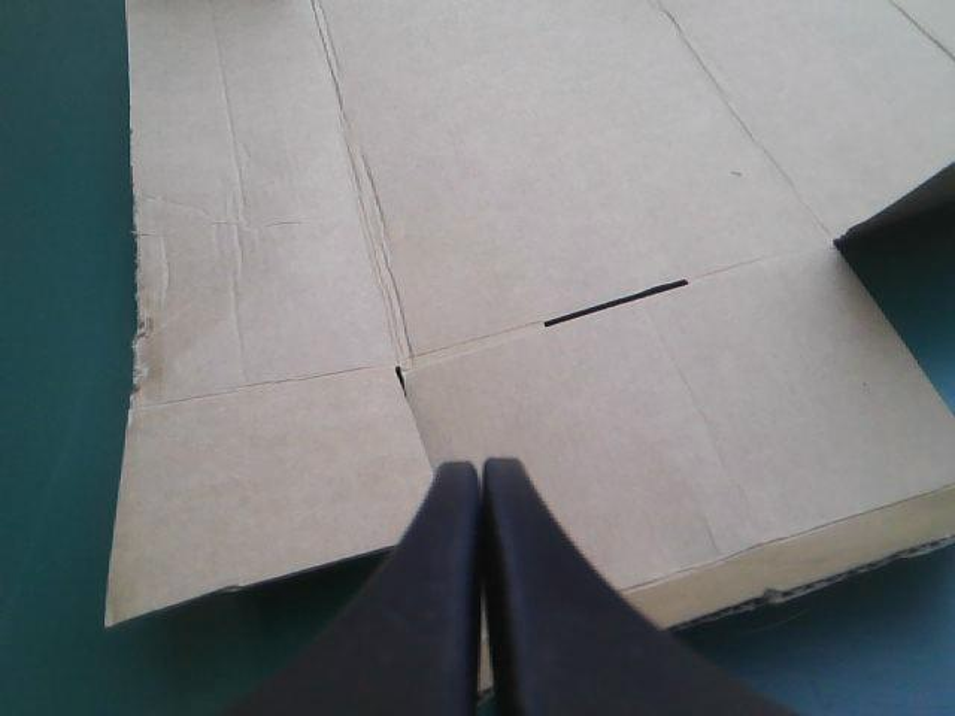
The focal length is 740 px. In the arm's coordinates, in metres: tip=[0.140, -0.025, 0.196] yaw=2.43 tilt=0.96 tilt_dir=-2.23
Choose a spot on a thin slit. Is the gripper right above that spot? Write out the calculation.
Thin slit: pixel (615, 303)
Going straight down, the gripper lands at: (518, 661)
Error right in the image ~ 0.047 m
Error up in the image ~ 0.129 m
Image right, in the arm's axes = (cos(yaw), sin(yaw)) = (cos(2.43), sin(2.43)) = (-0.757, 0.653)
Image up, in the arm's axes = (-sin(yaw), cos(yaw)) = (-0.653, -0.757)
Move = error right * image right + error up * image up = 0.047 * (-0.757, 0.653) + 0.129 * (-0.653, -0.757) = (-0.120, -0.067) m
Goal = tip + move = (0.140, -0.025) + (-0.120, -0.067) = (0.020, -0.092) m
Distance to move = sqrt((-0.120)**2 + (-0.067)**2) = 0.137 m
Lined up (within 0.02 m)? 0.137 >= 0.02, so no
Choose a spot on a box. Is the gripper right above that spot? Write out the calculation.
Box: pixel (567, 196)
Going straight down, the gripper lands at: (518, 661)
Error right in the image ~ 0.033 m
Error up in the image ~ 0.188 m
Image right, in the arm's axes = (cos(yaw), sin(yaw)) = (cos(2.43), sin(2.43)) = (-0.757, 0.653)
Image up, in the arm's axes = (-sin(yaw), cos(yaw)) = (-0.653, -0.757)
Move = error right * image right + error up * image up = 0.033 * (-0.757, 0.653) + 0.188 * (-0.653, -0.757) = (-0.148, -0.121) m
Goal = tip + move = (0.140, -0.025) + (-0.148, -0.121) = (-0.008, -0.146) m
Distance to move = sqrt((-0.148)**2 + (-0.121)**2) = 0.191 m
Lined up (within 0.02 m)? 0.191 >= 0.02, so no
